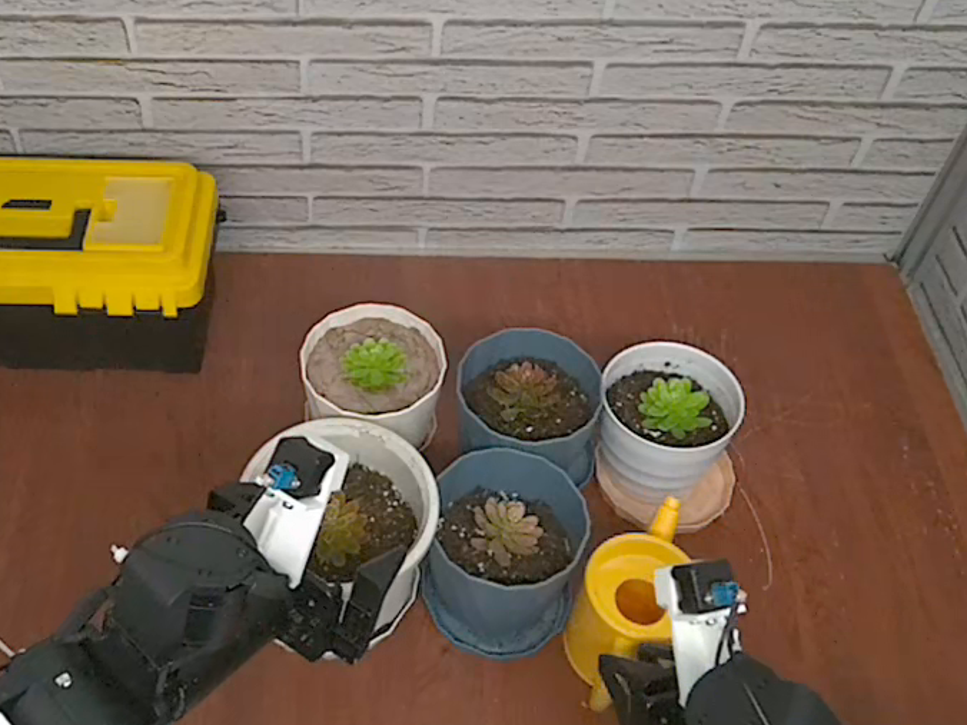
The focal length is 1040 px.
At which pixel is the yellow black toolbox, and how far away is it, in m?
(105, 266), 1.022 m
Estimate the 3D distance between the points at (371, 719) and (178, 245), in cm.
47.0
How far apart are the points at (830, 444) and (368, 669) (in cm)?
54.0
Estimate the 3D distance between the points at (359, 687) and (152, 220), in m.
0.483
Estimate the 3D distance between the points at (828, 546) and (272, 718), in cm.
55.1
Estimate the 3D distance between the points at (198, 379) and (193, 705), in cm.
55.4
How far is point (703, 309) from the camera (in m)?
1.193
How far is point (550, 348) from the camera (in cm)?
99.2
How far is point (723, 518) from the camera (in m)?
1.009
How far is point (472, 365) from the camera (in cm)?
99.6
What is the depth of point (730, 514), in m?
1.007
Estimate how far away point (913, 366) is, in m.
1.134
